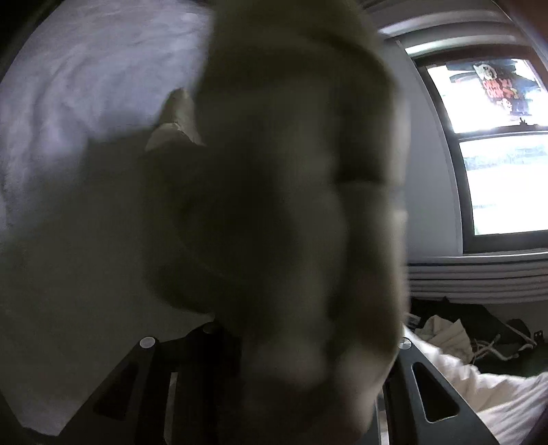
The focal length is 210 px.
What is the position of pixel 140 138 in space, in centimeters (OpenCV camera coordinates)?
(-18.2, -12.8, 22.1)

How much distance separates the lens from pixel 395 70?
35.27 inches

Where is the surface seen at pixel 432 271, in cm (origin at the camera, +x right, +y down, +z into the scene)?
(78.3, 19.2, 83.7)

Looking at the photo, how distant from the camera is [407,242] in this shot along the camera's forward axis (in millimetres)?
947

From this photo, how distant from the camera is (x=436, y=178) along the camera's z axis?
0.82m

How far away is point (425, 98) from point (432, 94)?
0.181ft

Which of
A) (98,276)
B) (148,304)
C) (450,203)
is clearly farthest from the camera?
(450,203)

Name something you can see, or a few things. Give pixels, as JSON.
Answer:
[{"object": "bright window", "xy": [493, 151]}, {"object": "ribbed heater", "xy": [480, 277]}]

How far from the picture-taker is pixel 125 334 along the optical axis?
0.18 metres

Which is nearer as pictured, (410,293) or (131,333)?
(131,333)

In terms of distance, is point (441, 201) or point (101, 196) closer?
point (101, 196)

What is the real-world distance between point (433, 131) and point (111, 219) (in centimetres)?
131.7

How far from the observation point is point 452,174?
0.76m

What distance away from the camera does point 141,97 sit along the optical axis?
21.5 cm

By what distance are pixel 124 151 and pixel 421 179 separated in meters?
1.18

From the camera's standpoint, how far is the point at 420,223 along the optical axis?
2.956ft

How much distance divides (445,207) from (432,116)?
51.2cm

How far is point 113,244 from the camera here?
191 millimetres
